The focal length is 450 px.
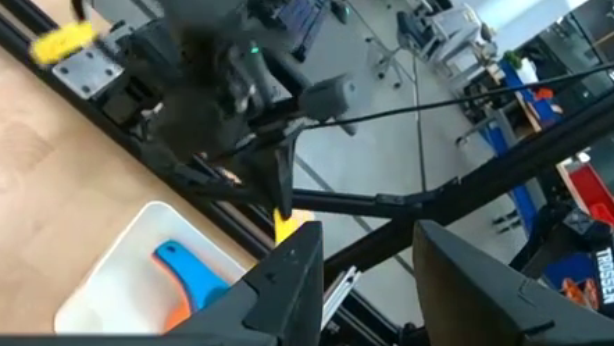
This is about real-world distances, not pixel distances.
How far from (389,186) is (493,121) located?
263.6cm

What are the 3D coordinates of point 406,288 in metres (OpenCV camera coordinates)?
(0.613, 0.707, 2.752)

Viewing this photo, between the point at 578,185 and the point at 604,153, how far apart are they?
84.4cm

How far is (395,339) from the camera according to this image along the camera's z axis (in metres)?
0.770

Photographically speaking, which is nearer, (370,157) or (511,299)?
(511,299)

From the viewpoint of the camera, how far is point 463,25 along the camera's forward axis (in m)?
4.548

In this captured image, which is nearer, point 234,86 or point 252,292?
point 252,292

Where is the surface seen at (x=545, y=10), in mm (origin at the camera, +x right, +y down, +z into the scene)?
(2523, -1721, 4572)

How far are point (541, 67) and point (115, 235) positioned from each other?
521.0 centimetres

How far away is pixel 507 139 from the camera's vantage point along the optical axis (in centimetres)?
503.7

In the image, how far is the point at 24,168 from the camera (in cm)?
46.7

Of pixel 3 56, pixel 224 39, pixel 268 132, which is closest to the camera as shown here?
pixel 224 39

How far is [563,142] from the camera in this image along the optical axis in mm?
485

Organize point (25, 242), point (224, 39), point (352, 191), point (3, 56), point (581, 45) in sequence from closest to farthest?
point (224, 39), point (25, 242), point (3, 56), point (352, 191), point (581, 45)

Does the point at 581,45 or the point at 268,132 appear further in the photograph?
the point at 581,45

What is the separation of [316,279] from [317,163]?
8.585 feet

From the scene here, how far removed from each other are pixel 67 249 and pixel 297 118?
0.288m

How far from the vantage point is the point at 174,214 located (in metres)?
0.472

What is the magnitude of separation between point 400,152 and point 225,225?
3.443 meters

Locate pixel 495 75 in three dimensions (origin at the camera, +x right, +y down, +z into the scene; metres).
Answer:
(2.098, -1.083, 4.874)

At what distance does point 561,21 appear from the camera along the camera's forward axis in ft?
14.954

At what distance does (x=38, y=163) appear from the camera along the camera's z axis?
0.481m

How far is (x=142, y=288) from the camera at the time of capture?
0.491m
